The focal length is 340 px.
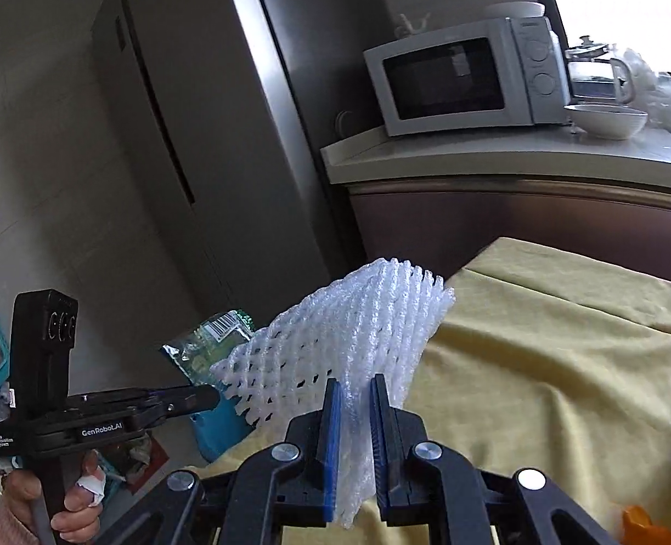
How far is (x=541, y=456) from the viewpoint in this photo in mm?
155

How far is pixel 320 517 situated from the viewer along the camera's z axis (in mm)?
59

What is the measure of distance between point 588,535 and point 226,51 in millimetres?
809

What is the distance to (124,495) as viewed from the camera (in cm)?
97.1

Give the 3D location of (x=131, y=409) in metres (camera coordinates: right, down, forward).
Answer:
(-0.120, 0.076, 0.159)

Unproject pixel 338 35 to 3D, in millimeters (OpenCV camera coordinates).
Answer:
(-2, -624, 726)

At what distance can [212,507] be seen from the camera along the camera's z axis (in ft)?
0.192

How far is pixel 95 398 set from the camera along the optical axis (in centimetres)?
19.7

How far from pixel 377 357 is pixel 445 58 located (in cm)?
72.3

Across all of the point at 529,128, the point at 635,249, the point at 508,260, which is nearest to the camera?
the point at 508,260

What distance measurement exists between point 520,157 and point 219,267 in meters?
0.963

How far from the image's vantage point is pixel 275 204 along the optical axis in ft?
2.474

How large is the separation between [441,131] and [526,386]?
703 millimetres

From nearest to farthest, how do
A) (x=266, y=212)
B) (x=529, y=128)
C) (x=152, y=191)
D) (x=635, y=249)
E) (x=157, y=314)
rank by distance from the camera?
(x=635, y=249) → (x=529, y=128) → (x=266, y=212) → (x=152, y=191) → (x=157, y=314)

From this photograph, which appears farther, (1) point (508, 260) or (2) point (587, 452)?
(1) point (508, 260)

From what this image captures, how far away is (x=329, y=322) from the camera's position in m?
0.155

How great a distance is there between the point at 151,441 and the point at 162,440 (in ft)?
0.203

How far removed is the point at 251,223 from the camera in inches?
33.53

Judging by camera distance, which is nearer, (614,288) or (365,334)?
(365,334)

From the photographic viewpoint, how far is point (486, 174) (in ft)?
1.684

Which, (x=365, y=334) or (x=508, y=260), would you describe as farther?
(x=508, y=260)

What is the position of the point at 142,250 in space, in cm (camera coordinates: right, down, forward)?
(-82.8, -11.3, 128.4)

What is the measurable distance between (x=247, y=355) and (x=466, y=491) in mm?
137
